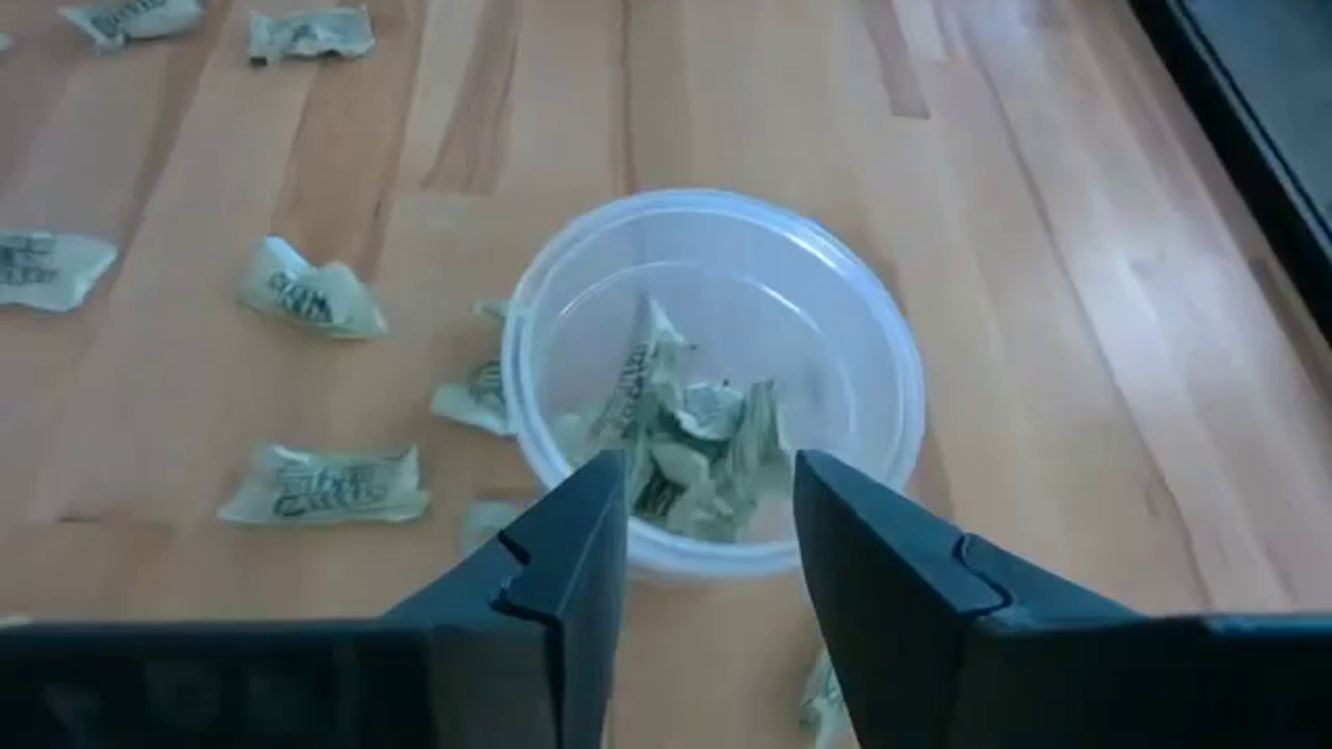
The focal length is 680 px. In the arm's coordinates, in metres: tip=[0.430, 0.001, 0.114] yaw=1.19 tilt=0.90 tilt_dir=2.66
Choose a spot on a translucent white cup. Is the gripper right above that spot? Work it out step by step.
Translucent white cup: pixel (771, 294)
Where the gripper would land: (689, 555)
Error right in the image ≈ 0.031 m
Error up in the image ≈ 0.088 m
Image right, in the arm's axes = (cos(yaw), sin(yaw)) = (cos(1.19), sin(1.19)) = (0.372, 0.928)
Image up, in the arm's axes = (-sin(yaw), cos(yaw)) = (-0.928, 0.372)
Move = error right · image right + error up · image up = 0.031 · (0.372, 0.928) + 0.088 · (-0.928, 0.372) = (-0.070, 0.062) m
Target = tip + move = (0.430, 0.001) + (-0.070, 0.062) = (0.360, 0.063) m
Distance to move = √((-0.070)² + 0.062²) = 0.094 m
Lined up (within 0.02 m)? 0.094 ≥ 0.02, so no
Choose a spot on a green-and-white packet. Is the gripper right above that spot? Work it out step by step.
Green-and-white packet: pixel (53, 263)
Where the gripper would land: (689, 555)
Error right in the image ≈ -0.211 m
Error up in the image ≈ 0.110 m
Image right, in the arm's axes = (cos(yaw), sin(yaw)) = (cos(1.19), sin(1.19)) = (0.372, 0.928)
Image up, in the arm's axes = (-sin(yaw), cos(yaw)) = (-0.928, 0.372)
Move = error right · image right + error up · image up = -0.211 · (0.372, 0.928) + 0.110 · (-0.928, 0.372) = (-0.181, -0.155) m
Target = tip + move = (0.430, 0.001) + (-0.181, -0.155) = (0.249, -0.154) m
Distance to move = √((-0.181)² + (-0.155)²) = 0.238 m
Lined up (within 0.02 m)? 0.238 ≥ 0.02, so no
